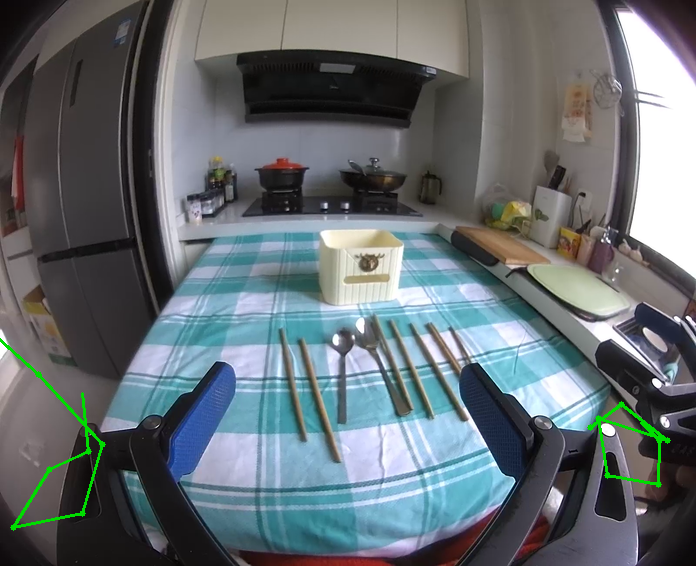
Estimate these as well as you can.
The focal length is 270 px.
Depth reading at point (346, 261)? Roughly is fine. It's about 51 cm away.
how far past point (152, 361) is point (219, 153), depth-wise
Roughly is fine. Roughly 86 cm.
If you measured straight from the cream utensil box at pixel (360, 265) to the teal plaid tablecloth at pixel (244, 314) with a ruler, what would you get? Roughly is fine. approx 25 cm
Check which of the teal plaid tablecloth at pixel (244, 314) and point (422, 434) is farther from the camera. That's the teal plaid tablecloth at pixel (244, 314).
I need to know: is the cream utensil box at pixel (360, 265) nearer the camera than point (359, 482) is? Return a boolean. False
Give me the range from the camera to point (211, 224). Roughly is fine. Its depth is about 89 cm.
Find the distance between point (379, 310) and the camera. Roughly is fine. It's roughly 55 cm from the lens.
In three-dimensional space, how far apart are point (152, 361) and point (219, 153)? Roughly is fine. Close to 127 cm.
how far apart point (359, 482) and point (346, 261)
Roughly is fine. ~38 cm
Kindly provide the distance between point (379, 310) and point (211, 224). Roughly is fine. About 72 cm.
